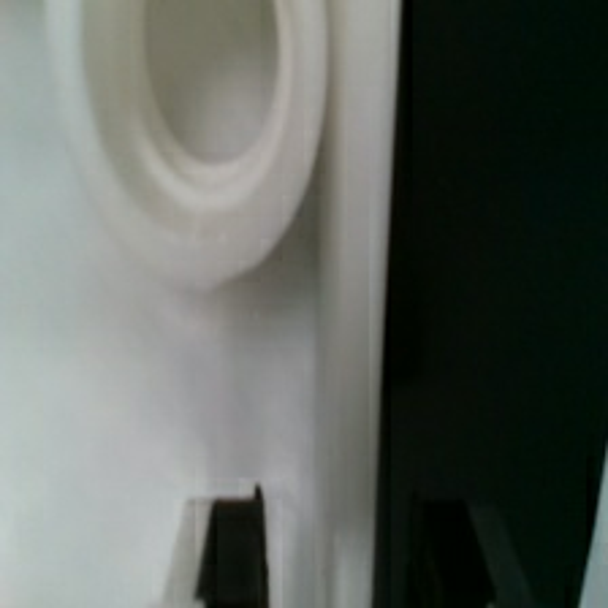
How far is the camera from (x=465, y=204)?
11.1 centimetres

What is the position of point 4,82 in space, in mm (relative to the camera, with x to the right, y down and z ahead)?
(-70, -28, 98)

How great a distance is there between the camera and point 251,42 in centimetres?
10.1

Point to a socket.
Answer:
[185,137]

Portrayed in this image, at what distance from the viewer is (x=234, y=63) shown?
0.101 m

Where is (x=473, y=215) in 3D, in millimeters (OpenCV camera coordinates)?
(43, -12, 112)

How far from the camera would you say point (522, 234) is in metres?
0.114

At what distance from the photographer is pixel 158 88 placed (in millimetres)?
101

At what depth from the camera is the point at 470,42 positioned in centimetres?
10.3

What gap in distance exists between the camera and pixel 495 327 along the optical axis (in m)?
0.119

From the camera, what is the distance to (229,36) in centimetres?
10.0
